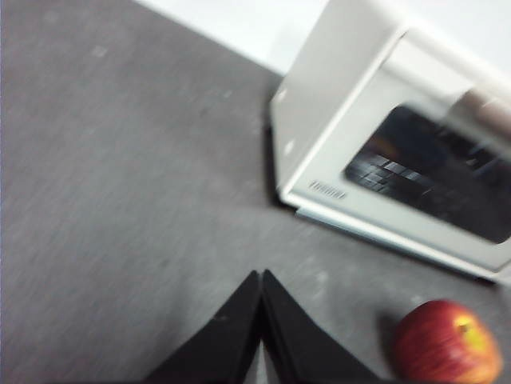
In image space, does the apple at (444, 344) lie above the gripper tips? No.
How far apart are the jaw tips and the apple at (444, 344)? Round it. 23cm.
